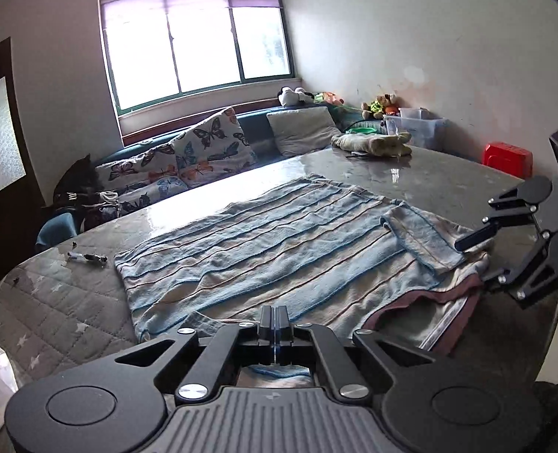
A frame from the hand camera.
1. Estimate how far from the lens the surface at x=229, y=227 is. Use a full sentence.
The camera sees the surface at x=229, y=227 at a depth of 432 millimeters.
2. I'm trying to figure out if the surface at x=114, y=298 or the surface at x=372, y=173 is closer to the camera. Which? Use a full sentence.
Of the surface at x=372, y=173 and the surface at x=114, y=298, the one nearer the lens is the surface at x=114, y=298.
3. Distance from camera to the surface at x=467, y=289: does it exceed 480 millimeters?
No.
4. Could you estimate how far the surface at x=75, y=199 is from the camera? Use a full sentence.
From the lens, the surface at x=75, y=199 is about 1260 millimeters away.
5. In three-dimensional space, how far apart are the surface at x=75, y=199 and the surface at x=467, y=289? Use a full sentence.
Taking depth into account, the surface at x=75, y=199 and the surface at x=467, y=289 are 1715 millimeters apart.
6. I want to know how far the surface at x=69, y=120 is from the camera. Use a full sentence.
From the viewpoint of this photo, the surface at x=69, y=120 is 1485 millimeters away.
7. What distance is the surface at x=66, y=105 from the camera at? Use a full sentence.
From where the picture was taken, the surface at x=66, y=105 is about 1431 millimeters away.
